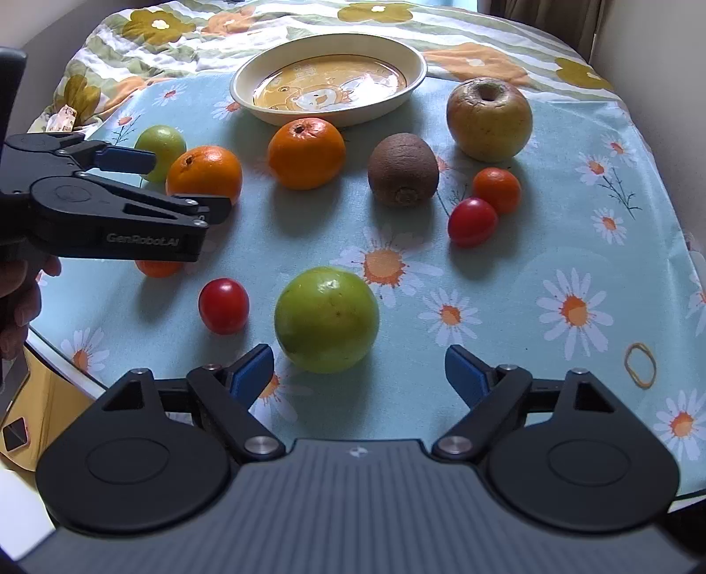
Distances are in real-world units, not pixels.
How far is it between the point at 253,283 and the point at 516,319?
6.62 inches

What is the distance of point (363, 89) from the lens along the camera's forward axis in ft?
0.980

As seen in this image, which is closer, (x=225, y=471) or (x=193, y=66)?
(x=225, y=471)

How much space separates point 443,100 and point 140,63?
3.705ft

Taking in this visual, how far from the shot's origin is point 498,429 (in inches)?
2.48

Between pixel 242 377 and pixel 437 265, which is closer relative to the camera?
pixel 242 377

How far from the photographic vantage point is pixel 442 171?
24.8cm

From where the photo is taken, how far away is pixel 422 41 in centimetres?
75.2

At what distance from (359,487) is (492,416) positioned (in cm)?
3.7

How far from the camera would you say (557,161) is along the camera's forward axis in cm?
25.3

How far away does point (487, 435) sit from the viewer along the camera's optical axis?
2.37 inches

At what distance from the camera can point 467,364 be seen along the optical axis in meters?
0.112

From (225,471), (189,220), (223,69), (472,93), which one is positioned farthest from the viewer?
(223,69)

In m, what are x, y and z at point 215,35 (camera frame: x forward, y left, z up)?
(0.898, 0.521, 0.876)

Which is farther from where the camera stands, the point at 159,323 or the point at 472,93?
the point at 472,93

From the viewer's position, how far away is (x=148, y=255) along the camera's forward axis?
0.405 feet

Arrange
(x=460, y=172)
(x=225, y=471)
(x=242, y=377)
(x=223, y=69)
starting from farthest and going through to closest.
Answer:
(x=223, y=69), (x=460, y=172), (x=242, y=377), (x=225, y=471)

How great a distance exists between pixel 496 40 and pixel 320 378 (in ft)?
3.553

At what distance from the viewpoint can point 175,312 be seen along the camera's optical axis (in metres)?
0.197

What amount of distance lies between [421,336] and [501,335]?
50 mm

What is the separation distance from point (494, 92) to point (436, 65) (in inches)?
22.56

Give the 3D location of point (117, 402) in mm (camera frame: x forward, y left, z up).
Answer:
(67, 65, -35)

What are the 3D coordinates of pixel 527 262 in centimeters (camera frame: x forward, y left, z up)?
(20.4, -11.7, 0.7)
